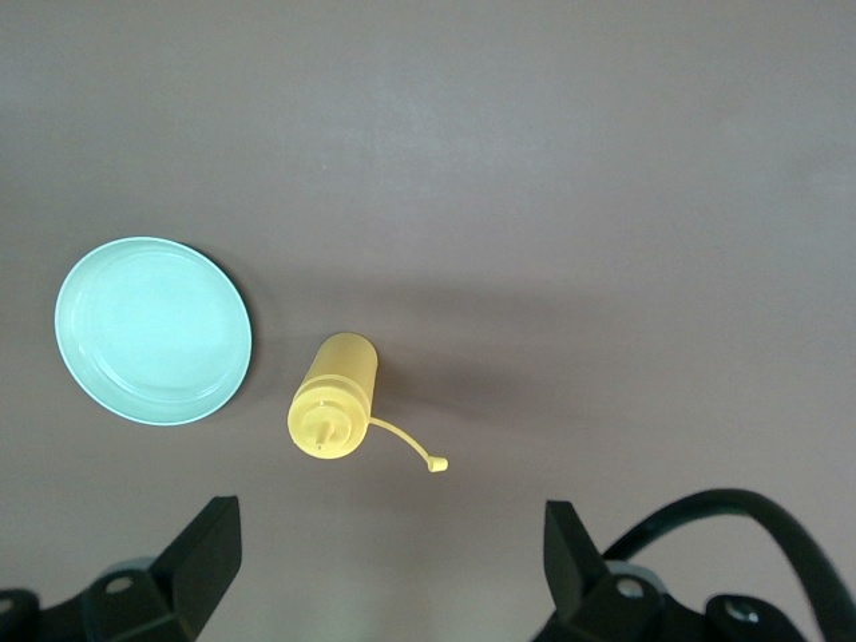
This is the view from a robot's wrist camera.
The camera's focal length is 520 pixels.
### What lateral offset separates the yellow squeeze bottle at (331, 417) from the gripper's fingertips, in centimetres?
Left by 6.3 centimetres

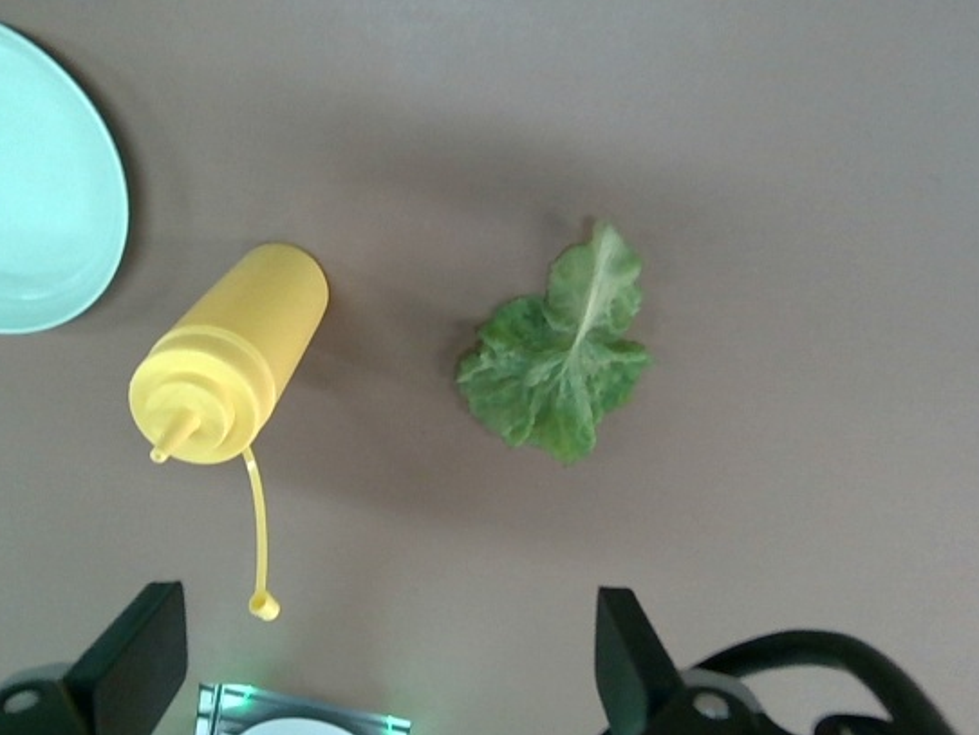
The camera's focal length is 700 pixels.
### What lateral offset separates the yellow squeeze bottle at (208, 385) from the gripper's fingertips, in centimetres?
Left by 9.1 centimetres

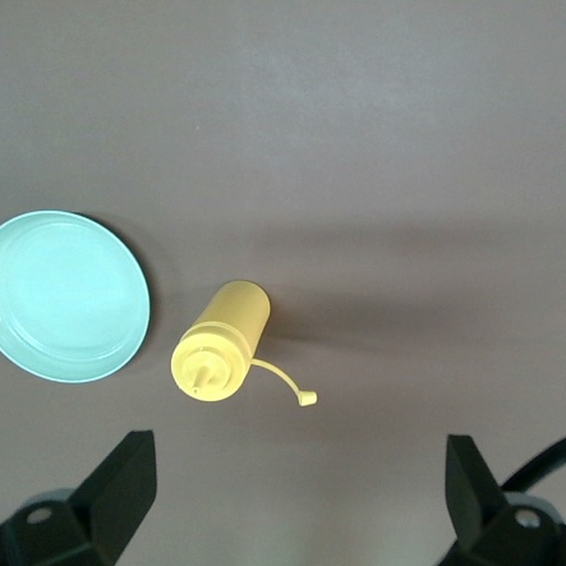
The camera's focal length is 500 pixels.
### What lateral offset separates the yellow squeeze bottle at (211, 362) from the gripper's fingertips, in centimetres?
Left by 8.9 centimetres

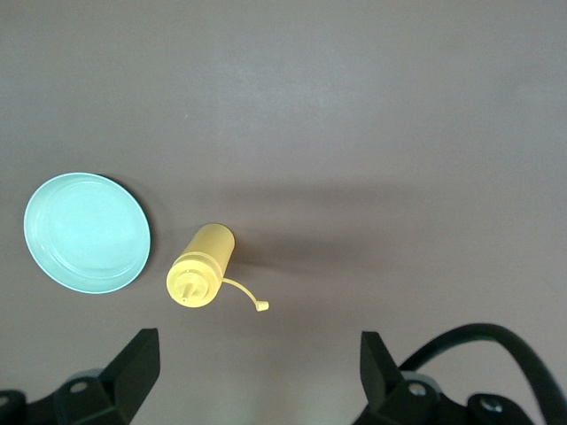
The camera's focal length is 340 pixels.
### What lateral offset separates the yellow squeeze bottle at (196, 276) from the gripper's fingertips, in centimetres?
Left by 9.0 centimetres

